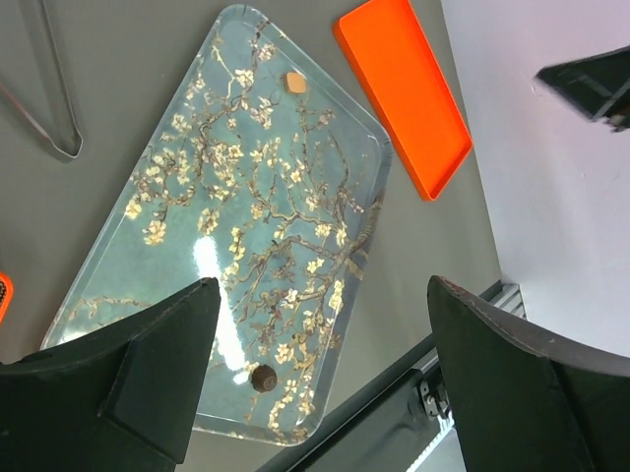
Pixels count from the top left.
- What is the separation between the fingertips and the blossom-patterned tray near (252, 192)? Give it in mm. No need to be exact. Answer in JSON.
- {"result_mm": 308}
